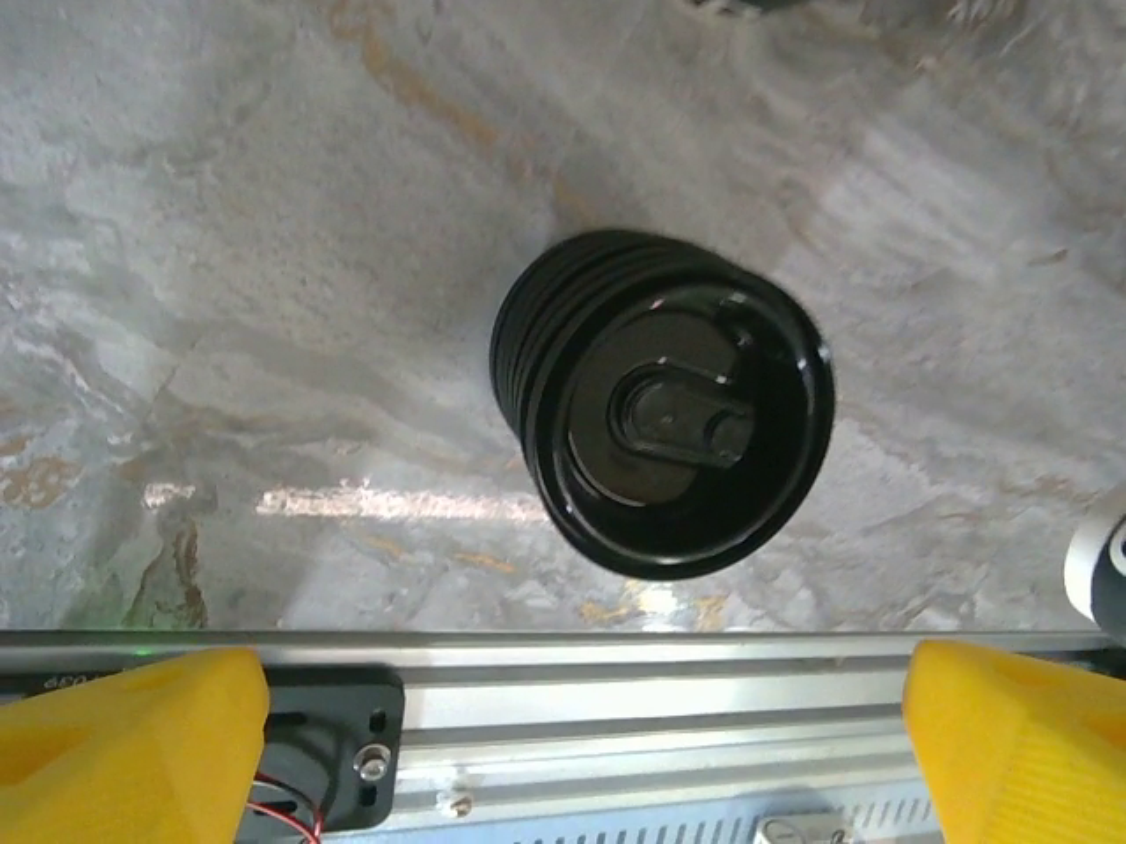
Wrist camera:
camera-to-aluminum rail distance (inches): 11.9
